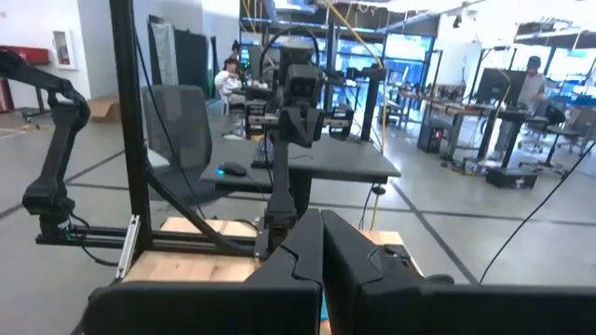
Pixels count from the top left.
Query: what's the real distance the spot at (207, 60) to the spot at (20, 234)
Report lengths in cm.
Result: Around 448.6 cm
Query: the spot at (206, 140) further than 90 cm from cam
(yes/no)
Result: Yes
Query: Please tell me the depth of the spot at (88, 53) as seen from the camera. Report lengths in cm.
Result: Around 474.6 cm
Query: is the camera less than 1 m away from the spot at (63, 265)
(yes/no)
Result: No
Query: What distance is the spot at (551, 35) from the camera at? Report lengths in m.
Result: Around 4.732 m
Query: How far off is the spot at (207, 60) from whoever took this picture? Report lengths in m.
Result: Around 5.757 m
